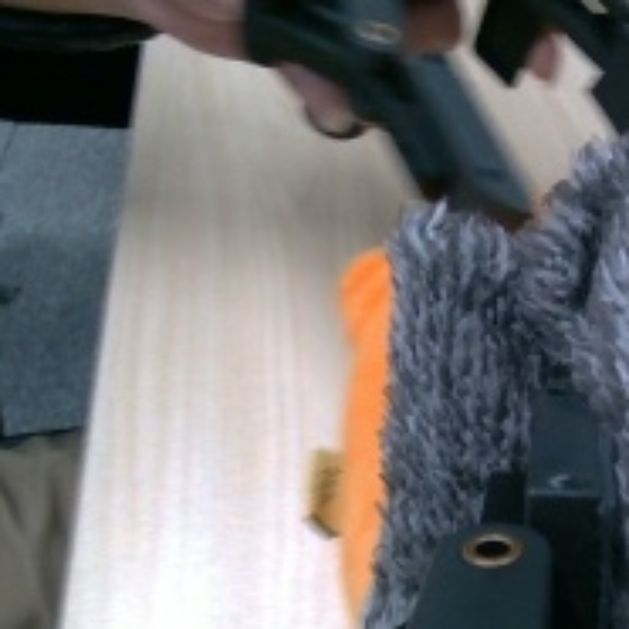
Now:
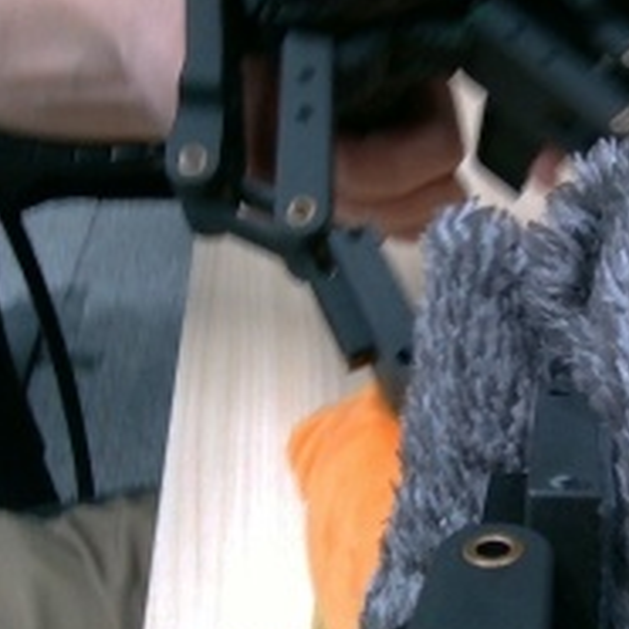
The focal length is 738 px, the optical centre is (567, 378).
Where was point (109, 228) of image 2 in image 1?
[27, 154]
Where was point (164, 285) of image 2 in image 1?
[89, 218]
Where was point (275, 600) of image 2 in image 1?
[218, 553]
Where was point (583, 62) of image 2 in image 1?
moved
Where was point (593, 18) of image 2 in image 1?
moved
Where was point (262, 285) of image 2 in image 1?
[205, 212]
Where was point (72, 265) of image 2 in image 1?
out of view
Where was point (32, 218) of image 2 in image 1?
out of view
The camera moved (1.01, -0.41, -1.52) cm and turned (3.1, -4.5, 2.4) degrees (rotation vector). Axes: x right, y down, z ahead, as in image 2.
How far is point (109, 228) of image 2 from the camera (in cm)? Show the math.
Same point in image 1: (27, 154)
Lens distortion: too large to triangulate
Estimated depth: about 154.1 cm
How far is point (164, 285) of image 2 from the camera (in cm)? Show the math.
Same point in image 1: (89, 218)
Lens distortion: small
Corrected for the turn = (89, 218) rotated by (-3.1, 4.5, -2.4) degrees = (166, 283)
Shift in x = 166 - 164 = 2 px, too small to triangulate
Estimated depth: about 141.5 cm
